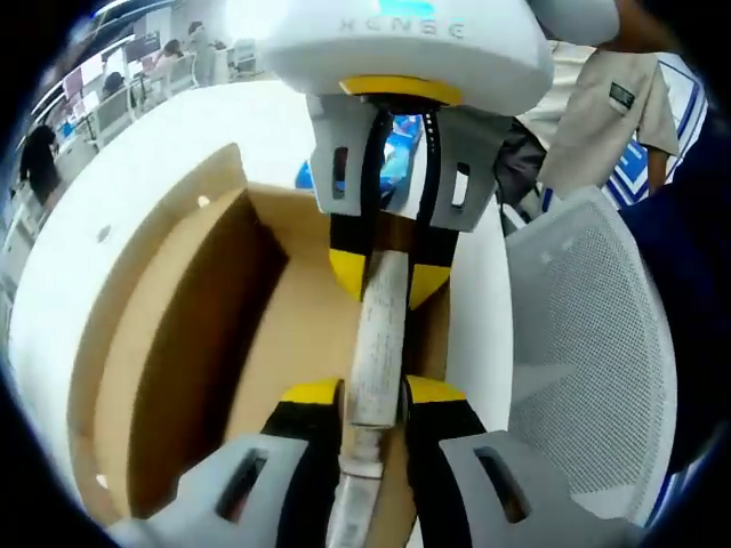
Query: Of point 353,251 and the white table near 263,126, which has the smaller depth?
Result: point 353,251
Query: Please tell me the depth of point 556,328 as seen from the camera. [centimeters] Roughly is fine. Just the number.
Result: 20
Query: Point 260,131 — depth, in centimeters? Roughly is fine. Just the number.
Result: 35
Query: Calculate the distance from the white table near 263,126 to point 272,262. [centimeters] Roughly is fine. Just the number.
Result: 33
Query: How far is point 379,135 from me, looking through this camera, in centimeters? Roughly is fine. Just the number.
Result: 10
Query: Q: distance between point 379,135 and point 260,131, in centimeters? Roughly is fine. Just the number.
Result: 38
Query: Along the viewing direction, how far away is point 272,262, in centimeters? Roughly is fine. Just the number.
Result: 21
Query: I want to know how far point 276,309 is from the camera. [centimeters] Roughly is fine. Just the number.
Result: 20
